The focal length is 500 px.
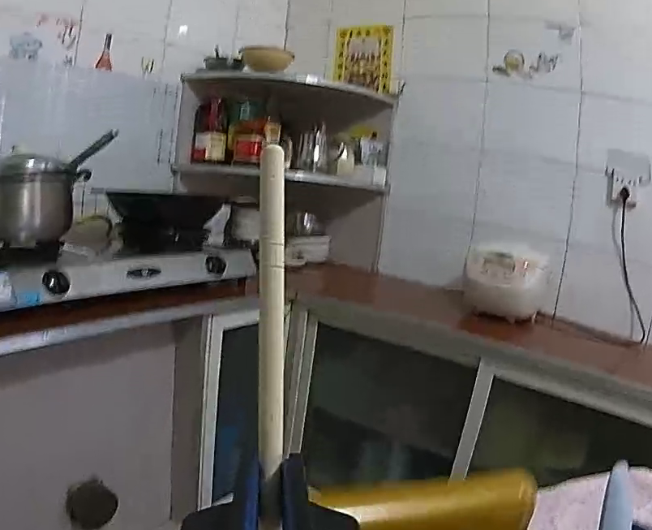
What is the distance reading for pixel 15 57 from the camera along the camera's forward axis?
1081 mm

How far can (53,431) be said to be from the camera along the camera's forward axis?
0.817m

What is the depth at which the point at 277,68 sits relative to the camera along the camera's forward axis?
1553 mm

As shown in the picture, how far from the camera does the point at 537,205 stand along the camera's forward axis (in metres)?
1.522

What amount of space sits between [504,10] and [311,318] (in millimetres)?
1266

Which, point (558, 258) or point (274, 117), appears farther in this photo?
point (274, 117)

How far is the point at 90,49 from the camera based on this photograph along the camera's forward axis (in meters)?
1.280

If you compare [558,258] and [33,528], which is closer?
[33,528]

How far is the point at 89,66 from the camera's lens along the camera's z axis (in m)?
1.294

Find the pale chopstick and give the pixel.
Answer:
(272, 351)

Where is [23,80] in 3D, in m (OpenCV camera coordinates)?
(-0.789, -0.538, 1.118)

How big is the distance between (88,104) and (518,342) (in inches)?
52.17

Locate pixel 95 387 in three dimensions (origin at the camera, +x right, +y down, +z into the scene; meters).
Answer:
(-0.460, 0.236, 0.904)

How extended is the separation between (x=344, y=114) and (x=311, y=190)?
320 millimetres

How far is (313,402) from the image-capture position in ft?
4.475

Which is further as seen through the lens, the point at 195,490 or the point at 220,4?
the point at 220,4

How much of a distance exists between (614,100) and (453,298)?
856 mm

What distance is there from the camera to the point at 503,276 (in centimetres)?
123.8
